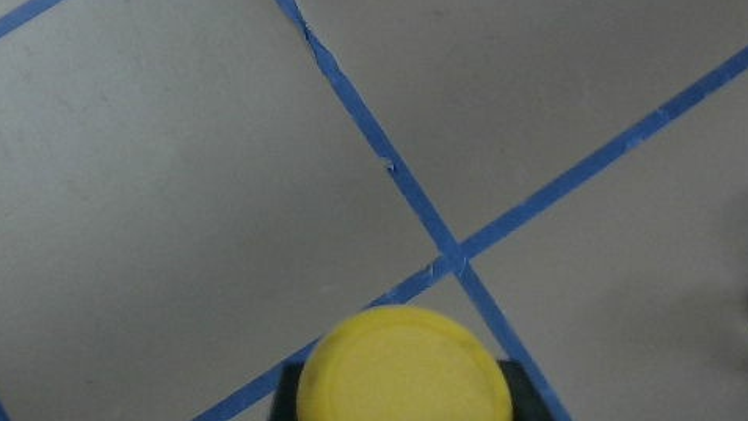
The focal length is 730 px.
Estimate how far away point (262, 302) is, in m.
0.378
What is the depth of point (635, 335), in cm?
37.5
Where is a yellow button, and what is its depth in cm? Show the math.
Location: (403, 396)
Edge pixels: (298, 413), (511, 413)
Size in pixels = 511 - 298 = 213 px
True size ≈ 3.9 cm
Distance = focal length · true size / size in pixels = 730 · 3.9 / 213 = 13.4 cm
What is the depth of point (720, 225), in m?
0.383
